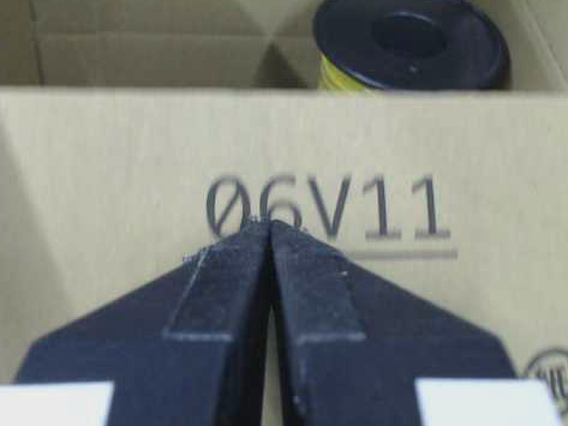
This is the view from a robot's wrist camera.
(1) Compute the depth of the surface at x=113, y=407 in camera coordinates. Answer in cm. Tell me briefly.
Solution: The surface at x=113, y=407 has a depth from the camera of 8.1 centimeters.
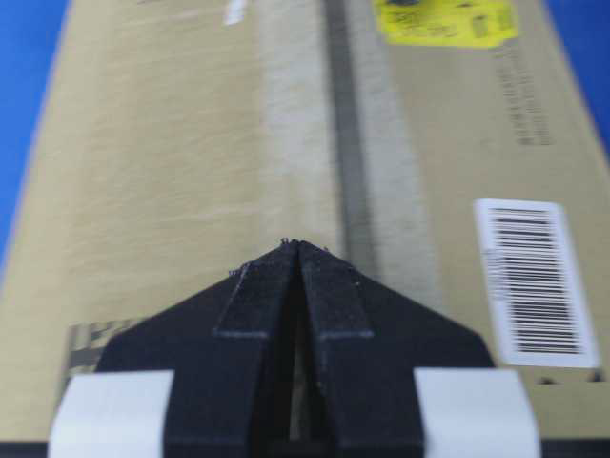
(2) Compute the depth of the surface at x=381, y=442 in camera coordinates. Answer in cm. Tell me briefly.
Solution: The surface at x=381, y=442 has a depth from the camera of 7.7 centimeters.
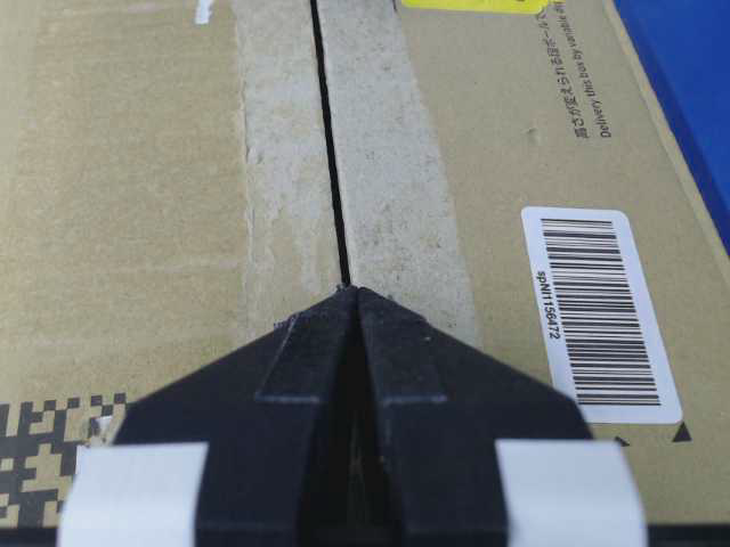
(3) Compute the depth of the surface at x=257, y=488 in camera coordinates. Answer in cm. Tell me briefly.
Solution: The surface at x=257, y=488 has a depth from the camera of 8.0 centimeters.
